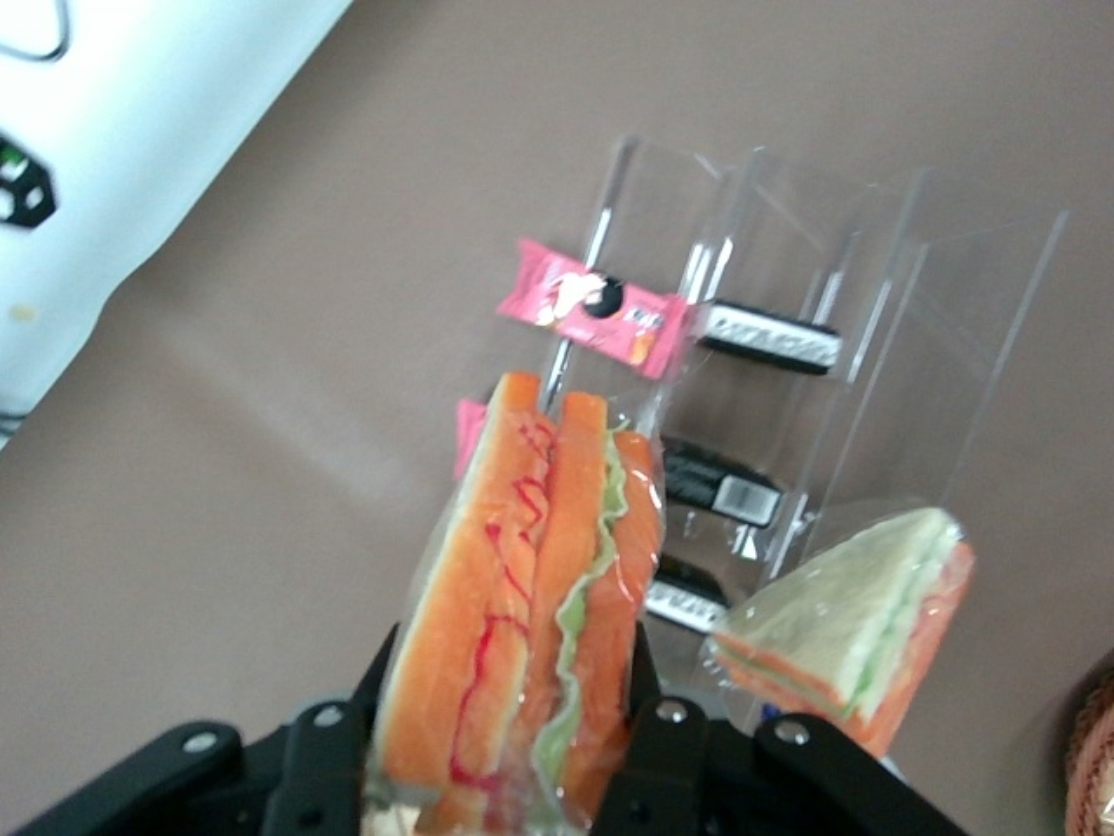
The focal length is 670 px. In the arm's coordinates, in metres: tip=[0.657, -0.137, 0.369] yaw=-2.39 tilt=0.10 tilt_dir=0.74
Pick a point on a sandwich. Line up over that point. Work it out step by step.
Sandwich: at (521, 610)
Going straight down, the gripper lands at: (522, 649)
Error right in the picture ≈ 0.004 m
Error up in the picture ≈ 0.019 m
Picture right, in the arm's axes = (cos(yaw), sin(yaw)) = (cos(-2.39), sin(-2.39)) = (-0.731, -0.683)
Picture up, in the arm's axes = (-sin(yaw), cos(yaw)) = (0.683, -0.731)
Move = error right × picture right + error up × picture up = 0.004 × (-0.731, -0.683) + 0.019 × (0.683, -0.731) = (0.010, -0.017) m
New position = tip + move = (0.657, -0.137) + (0.010, -0.017) = (0.667, -0.154) m
Length of the move = √(0.010² + (-0.017)²) = 0.01972 m
Lined up before moving (within 0.02 m)? 0.01972 < 0.02, so yes
